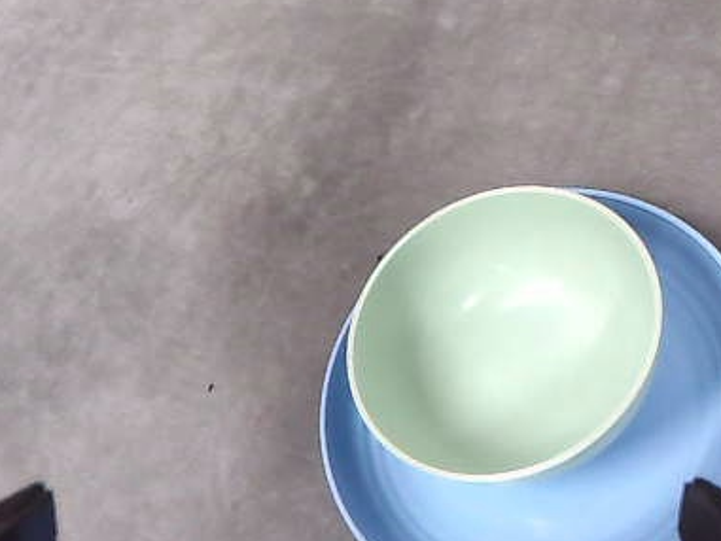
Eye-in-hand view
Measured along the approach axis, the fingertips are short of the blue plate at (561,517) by 20.0 centimeters.
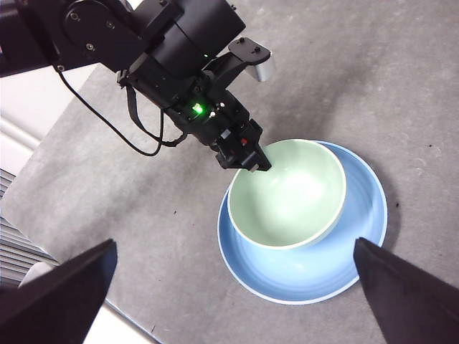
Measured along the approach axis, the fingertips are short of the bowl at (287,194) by 27.2 centimeters.
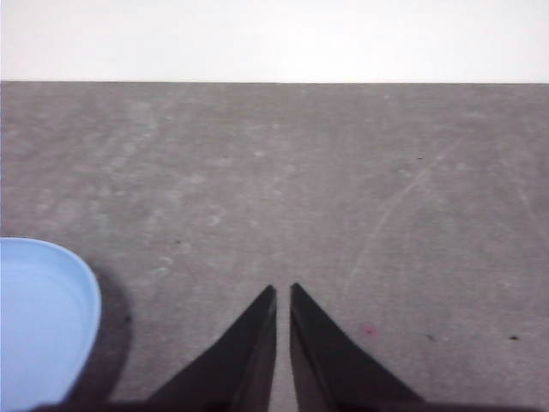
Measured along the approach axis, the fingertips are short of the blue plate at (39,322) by 10.7 centimeters.
